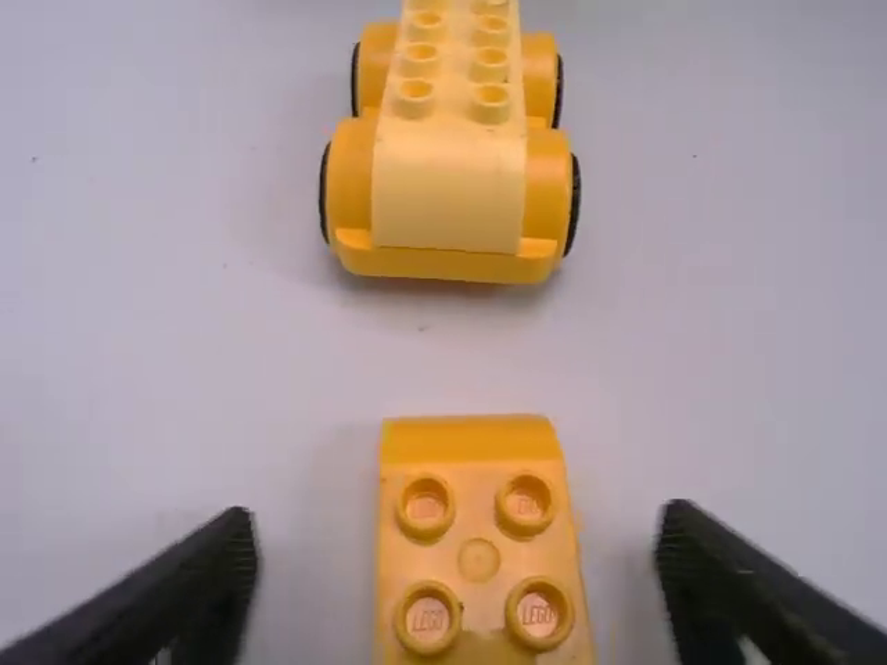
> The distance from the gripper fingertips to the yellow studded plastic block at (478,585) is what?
approximately 14 mm
